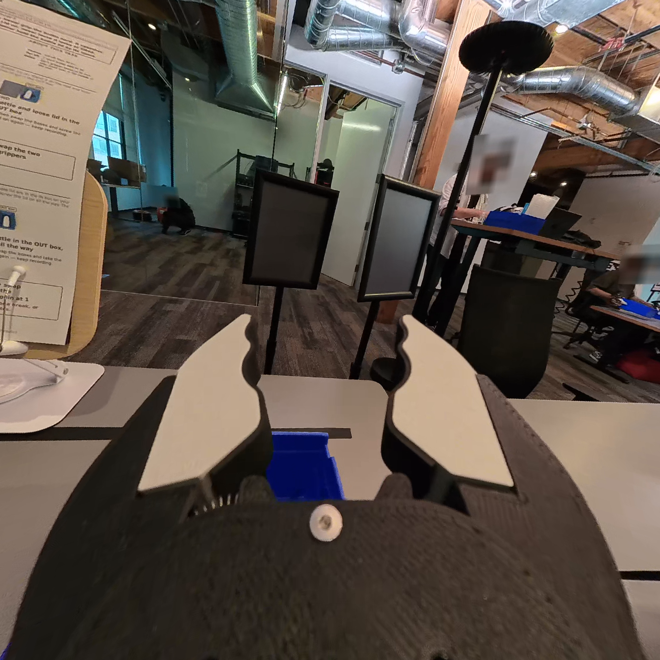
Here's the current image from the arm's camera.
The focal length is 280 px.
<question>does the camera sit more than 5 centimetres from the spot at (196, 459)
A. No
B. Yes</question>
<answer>B</answer>
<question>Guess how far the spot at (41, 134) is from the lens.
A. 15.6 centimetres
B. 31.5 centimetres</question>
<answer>B</answer>
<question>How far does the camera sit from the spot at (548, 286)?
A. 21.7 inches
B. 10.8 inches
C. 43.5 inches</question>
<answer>C</answer>
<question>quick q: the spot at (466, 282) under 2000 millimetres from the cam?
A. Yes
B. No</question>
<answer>B</answer>
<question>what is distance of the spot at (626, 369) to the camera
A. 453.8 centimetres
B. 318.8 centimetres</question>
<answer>B</answer>
